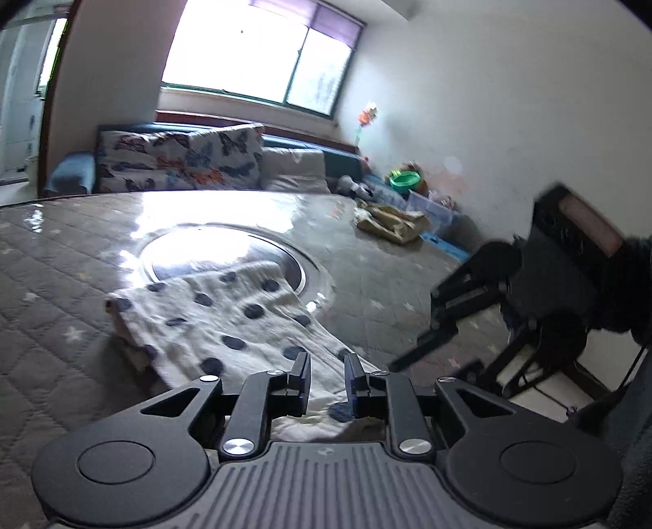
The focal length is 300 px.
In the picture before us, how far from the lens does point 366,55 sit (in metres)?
2.92

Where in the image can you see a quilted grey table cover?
[61, 309]

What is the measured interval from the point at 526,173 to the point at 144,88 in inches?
117.59

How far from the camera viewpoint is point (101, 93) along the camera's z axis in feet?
4.47

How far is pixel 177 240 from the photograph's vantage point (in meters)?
0.48

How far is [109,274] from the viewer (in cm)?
34.5

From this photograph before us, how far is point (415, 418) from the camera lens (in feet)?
0.25

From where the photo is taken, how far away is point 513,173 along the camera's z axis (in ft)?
6.62

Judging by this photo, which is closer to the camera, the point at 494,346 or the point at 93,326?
the point at 93,326

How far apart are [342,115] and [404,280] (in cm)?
352.1

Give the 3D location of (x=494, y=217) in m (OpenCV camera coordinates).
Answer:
(1.408, -0.576, 2.240)

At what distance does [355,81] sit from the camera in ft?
10.26

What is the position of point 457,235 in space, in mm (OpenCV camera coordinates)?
(1168, -448, 2549)

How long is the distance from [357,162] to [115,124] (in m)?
2.37

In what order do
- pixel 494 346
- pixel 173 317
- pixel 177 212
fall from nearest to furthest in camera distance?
pixel 173 317 → pixel 494 346 → pixel 177 212

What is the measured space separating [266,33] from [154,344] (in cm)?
360.9

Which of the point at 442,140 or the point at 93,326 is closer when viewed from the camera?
the point at 93,326

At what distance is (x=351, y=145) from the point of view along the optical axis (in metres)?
3.35

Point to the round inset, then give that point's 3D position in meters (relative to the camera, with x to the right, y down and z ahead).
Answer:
(228, 252), at (-0.166, -0.055, 0.494)
